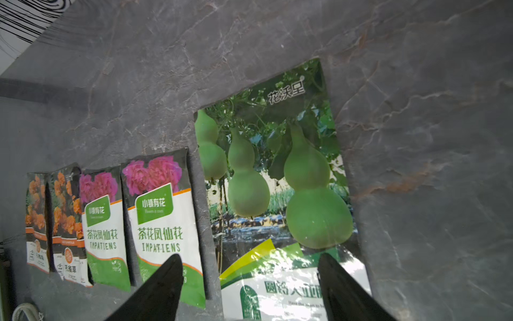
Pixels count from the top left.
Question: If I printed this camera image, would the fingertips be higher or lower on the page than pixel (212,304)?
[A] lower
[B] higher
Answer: B

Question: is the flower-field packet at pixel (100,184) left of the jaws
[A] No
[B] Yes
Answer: B

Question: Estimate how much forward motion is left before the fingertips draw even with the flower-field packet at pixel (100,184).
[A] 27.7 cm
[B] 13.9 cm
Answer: B

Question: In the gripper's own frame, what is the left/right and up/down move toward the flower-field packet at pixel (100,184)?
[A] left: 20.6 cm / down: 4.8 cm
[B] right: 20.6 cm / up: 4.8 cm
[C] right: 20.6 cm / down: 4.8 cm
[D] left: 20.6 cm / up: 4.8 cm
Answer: A

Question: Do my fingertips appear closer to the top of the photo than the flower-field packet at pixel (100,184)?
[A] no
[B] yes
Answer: A

